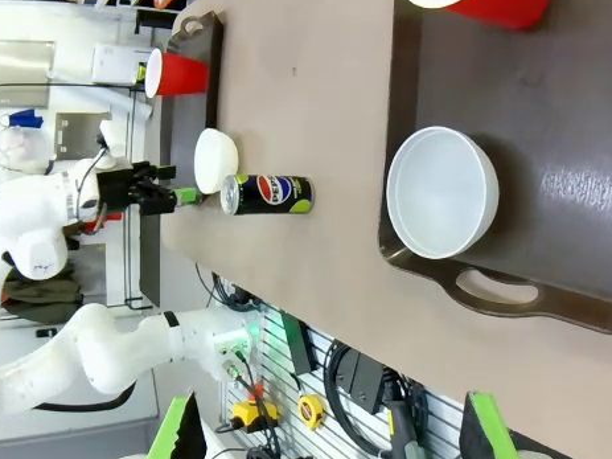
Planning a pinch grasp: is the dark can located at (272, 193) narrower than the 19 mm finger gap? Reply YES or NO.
NO

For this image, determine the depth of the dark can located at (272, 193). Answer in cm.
about 59.8 cm

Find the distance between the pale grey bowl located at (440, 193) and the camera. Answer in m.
about 0.449 m

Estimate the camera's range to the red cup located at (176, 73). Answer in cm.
about 81.5 cm

